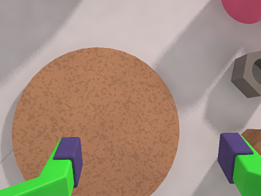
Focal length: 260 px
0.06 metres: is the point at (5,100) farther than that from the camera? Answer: Yep.
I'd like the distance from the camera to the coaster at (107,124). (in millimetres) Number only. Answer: 145
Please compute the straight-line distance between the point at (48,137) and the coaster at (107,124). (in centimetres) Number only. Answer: 3.2
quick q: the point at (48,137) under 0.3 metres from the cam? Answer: Yep.
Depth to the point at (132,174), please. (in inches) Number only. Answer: 5.7
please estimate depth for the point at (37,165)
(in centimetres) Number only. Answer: 13.7
